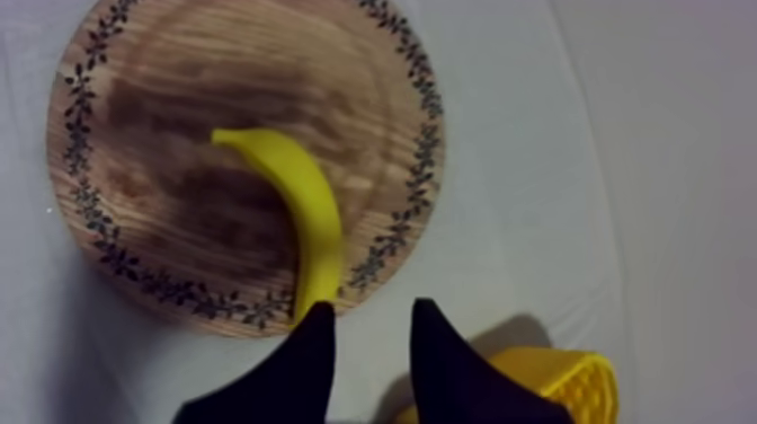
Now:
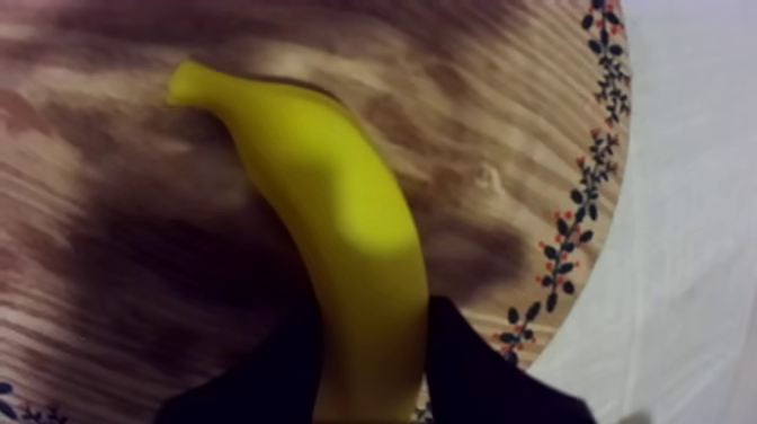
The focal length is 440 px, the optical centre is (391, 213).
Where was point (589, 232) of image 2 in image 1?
[430, 173]
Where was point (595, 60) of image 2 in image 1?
[418, 90]
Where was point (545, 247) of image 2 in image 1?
[406, 181]
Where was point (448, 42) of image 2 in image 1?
[344, 92]
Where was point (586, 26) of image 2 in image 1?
[410, 75]
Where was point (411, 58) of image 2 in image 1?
[328, 100]
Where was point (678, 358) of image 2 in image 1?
[545, 275]
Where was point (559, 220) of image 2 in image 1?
[411, 167]
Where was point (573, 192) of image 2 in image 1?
[415, 154]
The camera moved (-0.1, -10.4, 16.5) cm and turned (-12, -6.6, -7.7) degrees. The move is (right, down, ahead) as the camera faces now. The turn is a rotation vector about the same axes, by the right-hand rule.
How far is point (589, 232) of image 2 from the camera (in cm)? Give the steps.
Match in image 1: (430, 173)
Lens distortion: too large to triangulate
Estimated depth ~ 16.7 cm
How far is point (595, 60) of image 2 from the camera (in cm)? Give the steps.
Match in image 1: (418, 90)
Lens distortion: too large to triangulate
Estimated depth ~ 15.1 cm
